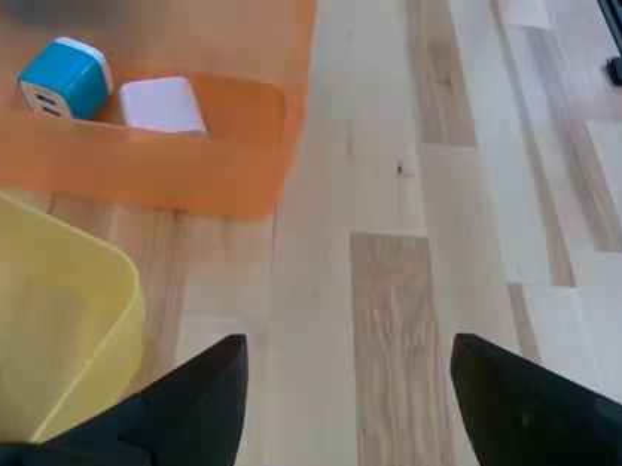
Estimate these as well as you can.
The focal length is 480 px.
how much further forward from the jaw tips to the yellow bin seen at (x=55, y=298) 119 mm along the approach axis.
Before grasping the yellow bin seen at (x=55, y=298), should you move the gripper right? nope
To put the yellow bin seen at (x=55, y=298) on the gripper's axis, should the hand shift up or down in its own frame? You'd move down.
